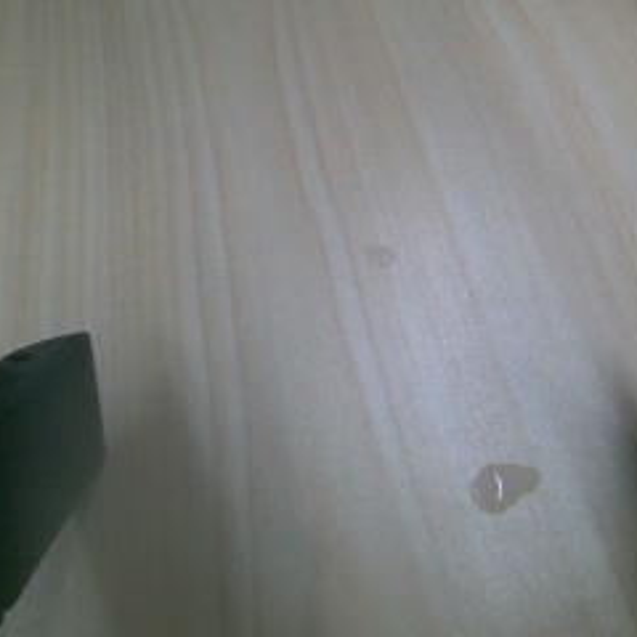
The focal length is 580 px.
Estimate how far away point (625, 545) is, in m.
0.09
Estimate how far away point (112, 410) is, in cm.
9.9
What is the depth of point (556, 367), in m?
0.10
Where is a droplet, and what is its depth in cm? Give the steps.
Pixel: (502, 484)
Edge pixels: (471, 489), (534, 489)
Span in pixels = 534 - 471 = 63 px
Actual span ~ 1.0 cm
Distance = focal length * actual span / span in pixels = 580 * 1.0 / 63 = 9.2 cm
